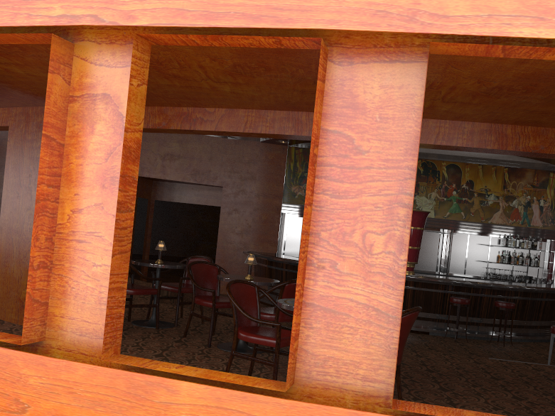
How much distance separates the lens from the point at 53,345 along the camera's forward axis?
9.88ft

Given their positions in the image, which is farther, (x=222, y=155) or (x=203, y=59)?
(x=222, y=155)

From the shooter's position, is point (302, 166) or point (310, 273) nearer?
point (310, 273)

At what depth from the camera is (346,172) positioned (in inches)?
105

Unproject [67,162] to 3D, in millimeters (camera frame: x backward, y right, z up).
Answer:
(-3047, -1010, 216)

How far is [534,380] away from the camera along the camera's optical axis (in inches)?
246

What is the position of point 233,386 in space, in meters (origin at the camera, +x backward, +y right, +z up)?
(-2.74, -0.19, -0.78)

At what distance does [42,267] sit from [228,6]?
1479mm

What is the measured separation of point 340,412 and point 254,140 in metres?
12.3

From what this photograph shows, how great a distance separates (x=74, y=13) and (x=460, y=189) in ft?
41.3

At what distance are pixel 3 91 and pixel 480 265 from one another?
11.4m

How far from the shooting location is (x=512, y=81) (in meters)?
3.67

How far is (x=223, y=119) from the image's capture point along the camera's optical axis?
5513 mm

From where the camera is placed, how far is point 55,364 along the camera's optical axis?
2.74 m

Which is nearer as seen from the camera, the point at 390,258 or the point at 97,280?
the point at 390,258

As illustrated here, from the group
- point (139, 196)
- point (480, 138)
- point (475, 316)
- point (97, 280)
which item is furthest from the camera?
point (139, 196)

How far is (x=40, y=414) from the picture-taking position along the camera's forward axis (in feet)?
9.03

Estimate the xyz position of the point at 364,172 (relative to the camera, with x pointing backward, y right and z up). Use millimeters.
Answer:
(-2655, 368, 147)

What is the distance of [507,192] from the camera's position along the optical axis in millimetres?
14242

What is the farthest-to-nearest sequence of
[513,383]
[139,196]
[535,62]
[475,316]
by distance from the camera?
1. [139,196]
2. [475,316]
3. [513,383]
4. [535,62]

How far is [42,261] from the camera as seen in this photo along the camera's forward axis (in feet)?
9.74

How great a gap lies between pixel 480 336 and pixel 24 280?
8.10 meters

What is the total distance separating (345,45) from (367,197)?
654 mm
